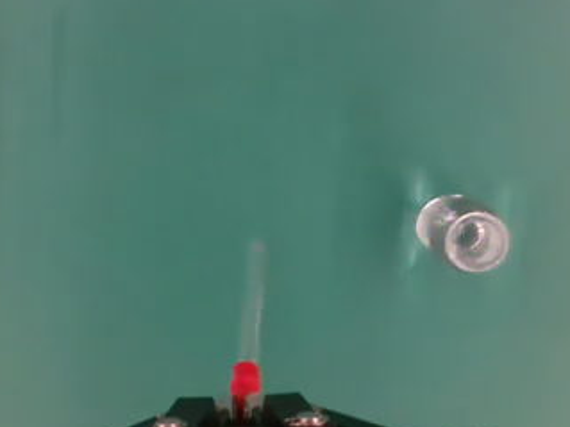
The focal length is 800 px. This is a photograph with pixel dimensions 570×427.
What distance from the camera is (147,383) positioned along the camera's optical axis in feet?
1.90

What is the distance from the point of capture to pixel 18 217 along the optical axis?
22.39 inches

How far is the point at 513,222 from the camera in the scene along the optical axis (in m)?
0.57

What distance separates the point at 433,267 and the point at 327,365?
10.2cm

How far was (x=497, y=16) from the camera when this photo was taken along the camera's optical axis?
1.816 feet

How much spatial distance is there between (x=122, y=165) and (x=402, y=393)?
0.26 meters

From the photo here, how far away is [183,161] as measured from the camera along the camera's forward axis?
0.56 meters

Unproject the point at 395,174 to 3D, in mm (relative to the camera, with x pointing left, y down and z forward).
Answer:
(-77, -27, 564)

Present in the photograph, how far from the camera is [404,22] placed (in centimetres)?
55.4

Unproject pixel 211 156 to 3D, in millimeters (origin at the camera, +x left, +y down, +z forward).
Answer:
(51, -40, 563)

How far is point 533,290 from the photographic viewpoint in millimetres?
571

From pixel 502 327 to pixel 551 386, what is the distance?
0.176 feet

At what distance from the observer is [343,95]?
0.56 m

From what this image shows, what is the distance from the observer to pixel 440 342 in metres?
0.57

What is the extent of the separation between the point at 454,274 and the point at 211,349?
17.9cm

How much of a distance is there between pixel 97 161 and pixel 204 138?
0.256ft

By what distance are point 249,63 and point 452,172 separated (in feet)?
0.53

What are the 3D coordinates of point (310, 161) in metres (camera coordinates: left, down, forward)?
(-0.017, -0.036, 0.563)
